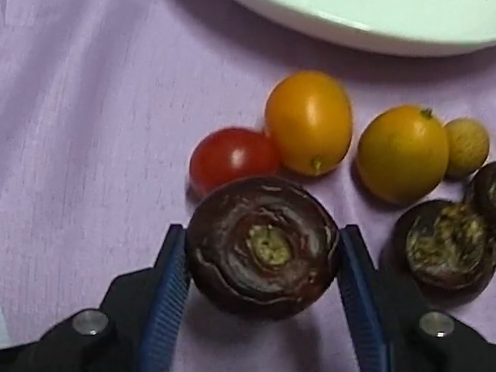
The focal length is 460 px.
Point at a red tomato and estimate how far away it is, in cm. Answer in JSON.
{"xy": [233, 156], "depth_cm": 15.6}
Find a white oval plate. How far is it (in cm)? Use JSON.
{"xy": [451, 15], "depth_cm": 25.4}
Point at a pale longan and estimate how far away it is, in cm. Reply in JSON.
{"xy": [467, 148], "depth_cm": 17.8}
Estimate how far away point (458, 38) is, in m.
0.20
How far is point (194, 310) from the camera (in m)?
0.14
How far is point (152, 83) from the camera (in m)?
0.20
